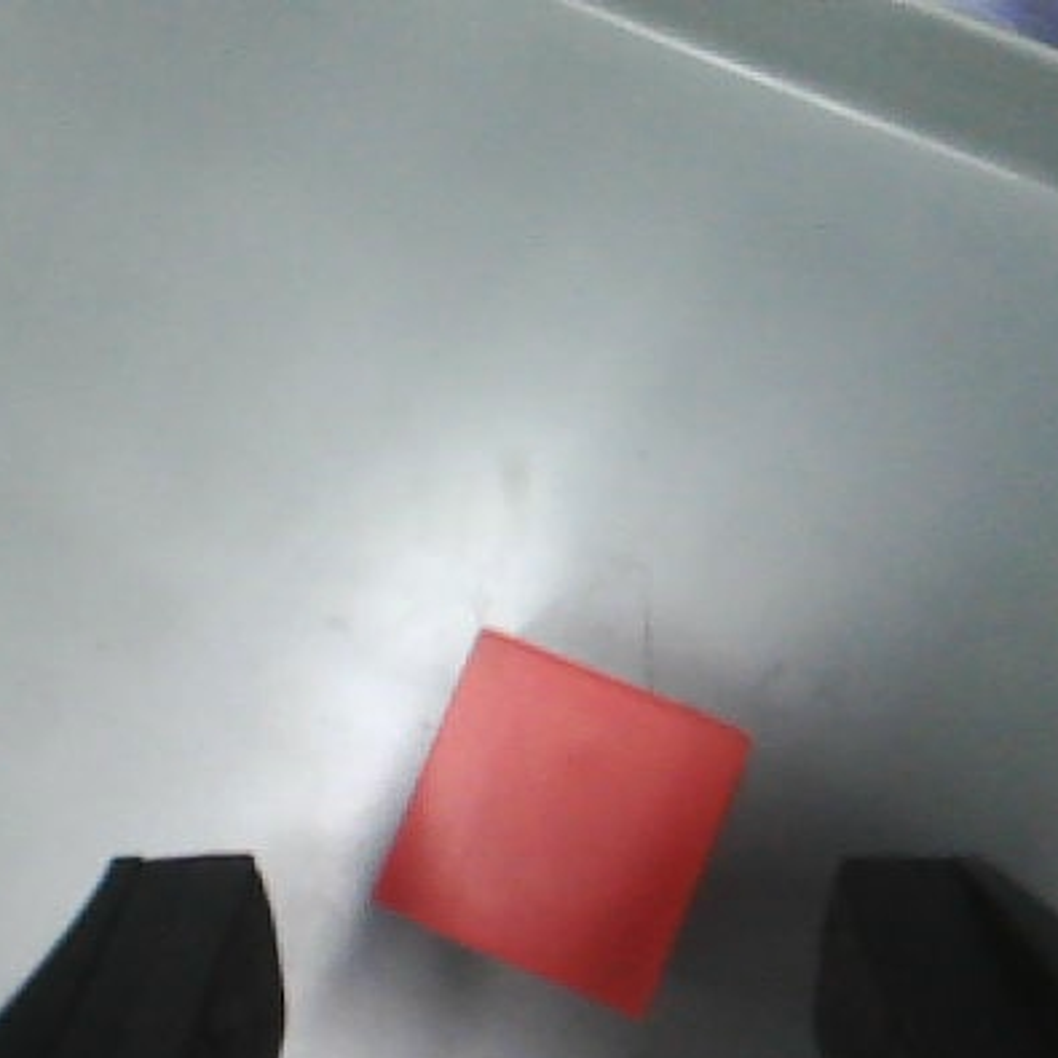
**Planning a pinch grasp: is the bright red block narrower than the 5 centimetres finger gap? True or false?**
True

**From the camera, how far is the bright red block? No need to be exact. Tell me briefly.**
Seen from the camera, the bright red block lies at a depth of 16 centimetres.

